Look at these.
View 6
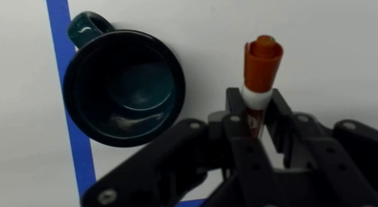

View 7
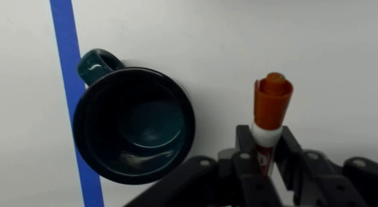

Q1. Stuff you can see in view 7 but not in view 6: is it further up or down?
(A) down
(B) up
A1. B

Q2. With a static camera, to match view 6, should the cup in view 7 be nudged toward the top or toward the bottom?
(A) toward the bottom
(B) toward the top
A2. B

